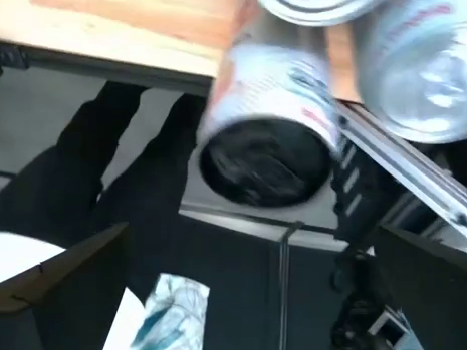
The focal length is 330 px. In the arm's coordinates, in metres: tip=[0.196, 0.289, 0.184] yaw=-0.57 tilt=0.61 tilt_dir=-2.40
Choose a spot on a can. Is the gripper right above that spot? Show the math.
Can: at (449, 54)
Where the gripper would land: (274, 152)
Gap right in the picture ≈ 0.057 m
Gap up in the picture ≈ 0.029 m
Picture right, in the arm's axes = (cos(yaw), sin(yaw)) = (cos(-0.57), sin(-0.57)) = (0.842, -0.540)
Picture up, in the arm's axes = (-sin(yaw), cos(yaw)) = (0.540, 0.842)
Move = gap right · picture right + gap up · picture up = 0.057 · (0.842, -0.540) + 0.029 · (0.540, 0.842) = (0.064, -0.006) m
Goal = tip + move = (0.196, 0.289) + (0.064, -0.006) = (0.260, 0.283) m
Length of the move = √(0.064² + (-0.006)²) = 0.064 m
Lined up (within 0.02 m)? 0.064 ≥ 0.02, so no
